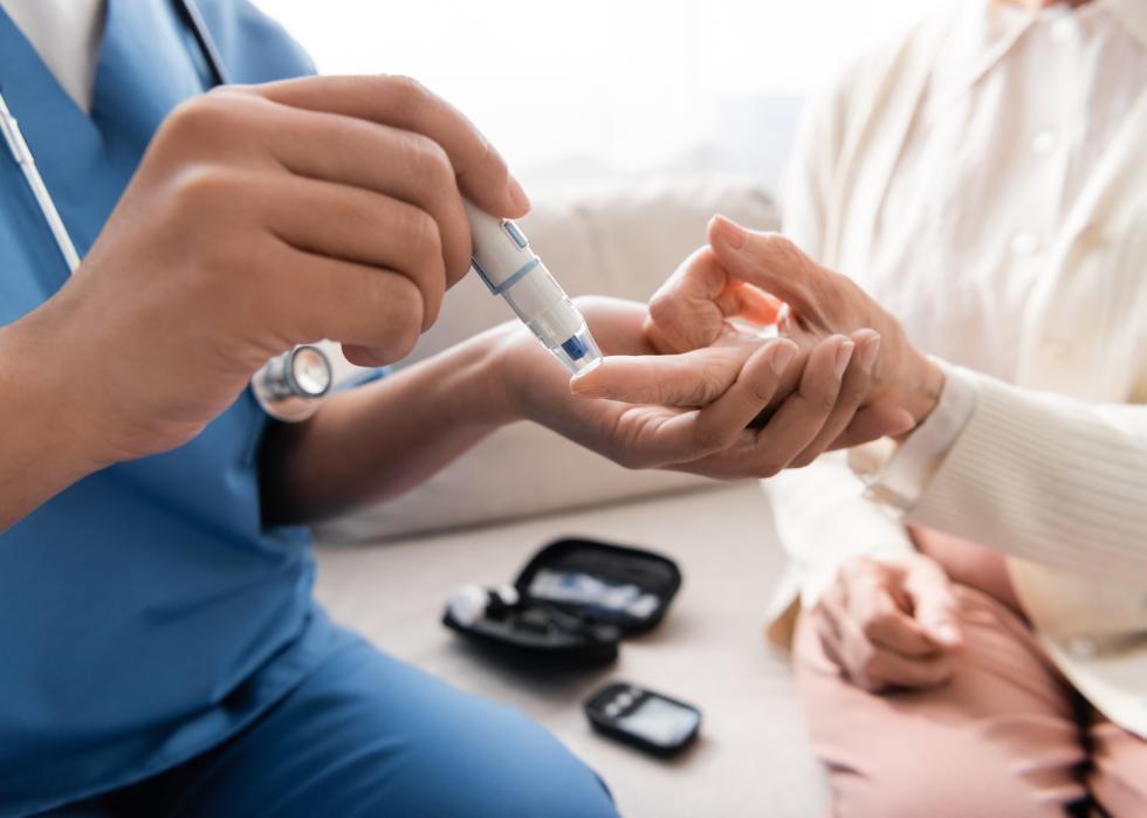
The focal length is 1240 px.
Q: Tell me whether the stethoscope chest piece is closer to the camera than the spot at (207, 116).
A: no
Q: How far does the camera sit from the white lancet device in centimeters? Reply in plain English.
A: Somewhere near 39.1 cm.
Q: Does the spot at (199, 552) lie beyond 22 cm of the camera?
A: yes
